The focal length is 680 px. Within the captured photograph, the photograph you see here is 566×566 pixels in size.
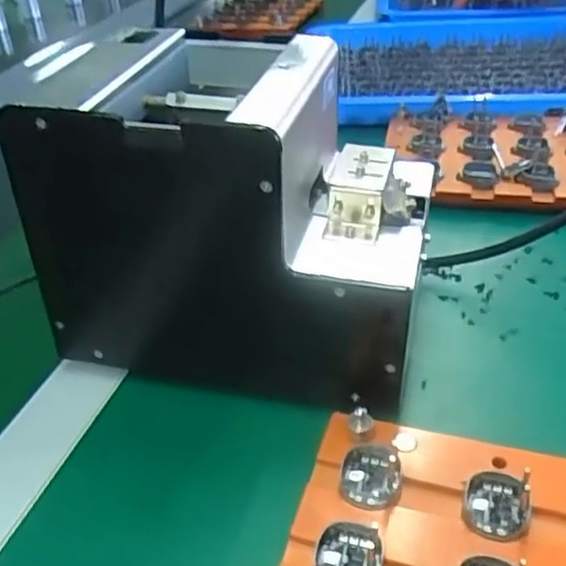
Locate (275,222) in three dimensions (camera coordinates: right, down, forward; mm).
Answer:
(-3, -25, 283)

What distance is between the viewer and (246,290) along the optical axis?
1.013 ft

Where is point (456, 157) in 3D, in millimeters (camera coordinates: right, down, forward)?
(134, -97, 535)

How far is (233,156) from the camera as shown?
268 mm

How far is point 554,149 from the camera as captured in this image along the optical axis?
53.0 centimetres

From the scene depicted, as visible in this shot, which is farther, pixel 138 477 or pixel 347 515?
pixel 138 477

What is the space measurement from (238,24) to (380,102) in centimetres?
46.6

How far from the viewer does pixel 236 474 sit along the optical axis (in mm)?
341

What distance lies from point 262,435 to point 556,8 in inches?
27.57

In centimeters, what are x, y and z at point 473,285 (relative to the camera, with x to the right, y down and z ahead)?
(11.7, 0.2, 42.1)

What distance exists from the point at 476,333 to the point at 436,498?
0.433ft

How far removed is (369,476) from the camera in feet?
0.931

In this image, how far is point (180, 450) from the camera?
13.58 inches

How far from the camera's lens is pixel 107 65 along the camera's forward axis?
366 millimetres

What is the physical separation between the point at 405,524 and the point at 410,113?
41.3cm

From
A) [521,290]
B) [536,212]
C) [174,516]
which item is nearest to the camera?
[174,516]

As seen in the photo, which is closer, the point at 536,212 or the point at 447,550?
the point at 447,550

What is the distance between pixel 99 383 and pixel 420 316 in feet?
0.615

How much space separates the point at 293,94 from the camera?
1.084 feet

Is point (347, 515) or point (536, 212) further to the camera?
point (536, 212)

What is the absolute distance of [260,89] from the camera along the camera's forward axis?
31.8 cm

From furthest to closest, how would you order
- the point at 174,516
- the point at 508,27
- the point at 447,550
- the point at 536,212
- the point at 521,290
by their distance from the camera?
the point at 508,27, the point at 536,212, the point at 521,290, the point at 174,516, the point at 447,550

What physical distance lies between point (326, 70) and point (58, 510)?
254 millimetres
